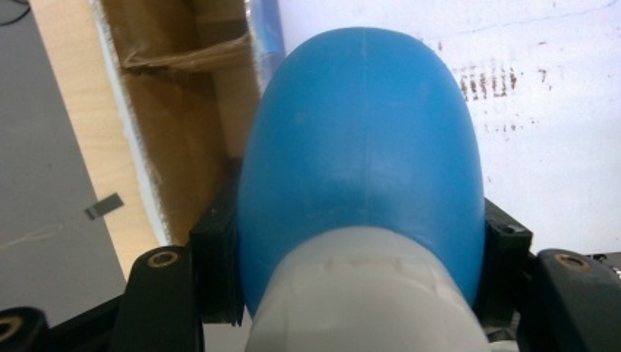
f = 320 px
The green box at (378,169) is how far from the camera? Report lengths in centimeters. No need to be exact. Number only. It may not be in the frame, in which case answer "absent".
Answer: absent
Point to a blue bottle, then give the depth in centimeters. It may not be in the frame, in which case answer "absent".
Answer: (362,160), 7 cm
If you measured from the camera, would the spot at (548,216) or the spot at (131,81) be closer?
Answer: spot at (131,81)
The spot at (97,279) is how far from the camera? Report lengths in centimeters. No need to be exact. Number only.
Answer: 125
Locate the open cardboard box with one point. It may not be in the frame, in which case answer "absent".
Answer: (183,110)
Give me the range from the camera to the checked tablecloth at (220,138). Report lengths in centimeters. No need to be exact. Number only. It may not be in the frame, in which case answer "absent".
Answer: absent
